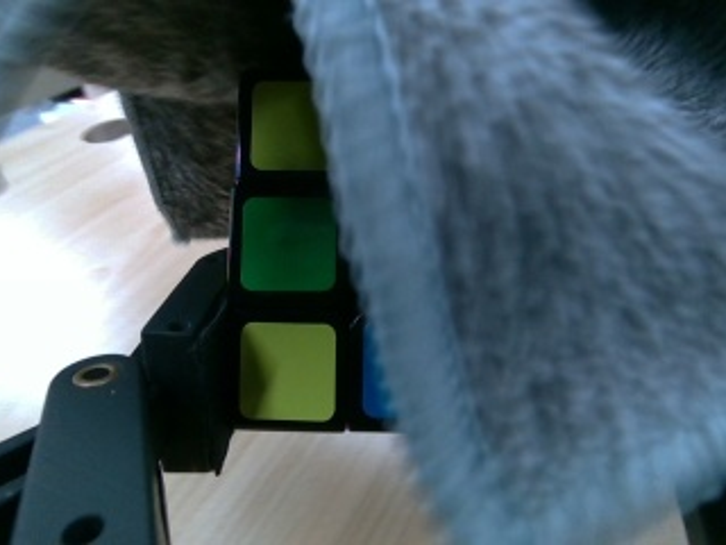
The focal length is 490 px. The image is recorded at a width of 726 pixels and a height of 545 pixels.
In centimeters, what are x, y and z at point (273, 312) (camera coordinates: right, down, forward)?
(-1.7, 0.7, 9.1)

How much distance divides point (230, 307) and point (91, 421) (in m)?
0.031

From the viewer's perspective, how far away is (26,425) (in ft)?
0.647

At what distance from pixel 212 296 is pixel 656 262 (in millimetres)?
72

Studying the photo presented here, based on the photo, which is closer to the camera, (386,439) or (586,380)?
(586,380)

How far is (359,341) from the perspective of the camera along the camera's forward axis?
0.091 meters

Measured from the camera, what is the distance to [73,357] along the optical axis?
8.79 inches

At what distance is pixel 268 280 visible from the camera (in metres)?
0.091

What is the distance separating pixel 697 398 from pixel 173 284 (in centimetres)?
24.2

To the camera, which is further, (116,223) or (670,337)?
(116,223)

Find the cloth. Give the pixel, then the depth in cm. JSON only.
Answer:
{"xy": [566, 282], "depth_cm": 6.7}

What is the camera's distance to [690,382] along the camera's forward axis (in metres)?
0.068

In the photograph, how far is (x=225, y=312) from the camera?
9.0cm

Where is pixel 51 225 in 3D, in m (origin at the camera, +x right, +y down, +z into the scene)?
(-0.204, -0.030, 0.311)

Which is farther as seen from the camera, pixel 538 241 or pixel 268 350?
pixel 268 350

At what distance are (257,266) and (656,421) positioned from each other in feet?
0.219

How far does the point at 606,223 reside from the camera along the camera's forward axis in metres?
0.068

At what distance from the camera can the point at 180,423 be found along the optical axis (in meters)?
0.082

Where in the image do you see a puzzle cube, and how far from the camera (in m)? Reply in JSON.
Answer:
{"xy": [286, 307], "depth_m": 0.091}
